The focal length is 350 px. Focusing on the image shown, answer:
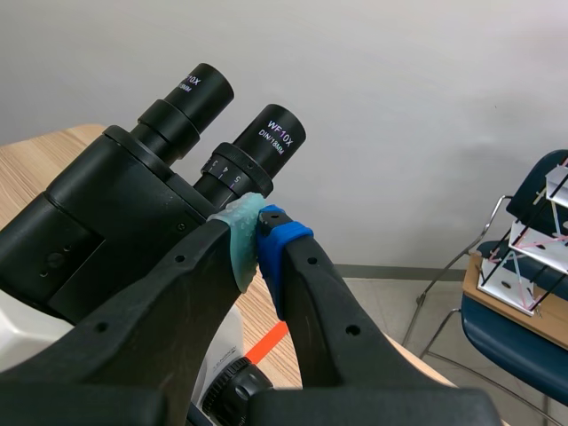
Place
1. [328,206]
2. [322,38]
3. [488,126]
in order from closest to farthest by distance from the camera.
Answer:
[322,38] → [488,126] → [328,206]

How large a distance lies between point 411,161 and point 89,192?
1.127 m

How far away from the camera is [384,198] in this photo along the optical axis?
4.071 feet

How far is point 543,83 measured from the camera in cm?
98.3

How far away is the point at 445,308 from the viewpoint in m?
1.457

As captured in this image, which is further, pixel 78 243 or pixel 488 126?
pixel 488 126

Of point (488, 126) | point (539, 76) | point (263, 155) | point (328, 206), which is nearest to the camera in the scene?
point (263, 155)

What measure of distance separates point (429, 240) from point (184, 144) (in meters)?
1.354

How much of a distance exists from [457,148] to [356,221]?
1.394ft

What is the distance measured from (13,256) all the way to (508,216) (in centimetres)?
145.0

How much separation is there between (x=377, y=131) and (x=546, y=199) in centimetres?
48.0

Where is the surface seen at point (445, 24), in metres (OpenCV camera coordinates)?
(0.398, -0.476, 0.874)

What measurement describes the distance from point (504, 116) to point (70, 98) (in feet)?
4.159

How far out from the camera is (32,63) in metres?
0.886

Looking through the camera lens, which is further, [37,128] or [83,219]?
[37,128]

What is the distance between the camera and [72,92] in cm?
94.2

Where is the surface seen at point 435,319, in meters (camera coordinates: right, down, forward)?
(0.592, 0.444, 1.404)

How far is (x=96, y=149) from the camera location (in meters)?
0.144

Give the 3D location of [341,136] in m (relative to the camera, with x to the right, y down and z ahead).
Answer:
(0.158, -0.230, 1.071)

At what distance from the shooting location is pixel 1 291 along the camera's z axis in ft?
0.398

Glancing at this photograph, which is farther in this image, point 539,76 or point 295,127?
point 539,76

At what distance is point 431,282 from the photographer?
1.556 m

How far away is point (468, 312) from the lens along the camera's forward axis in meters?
0.951
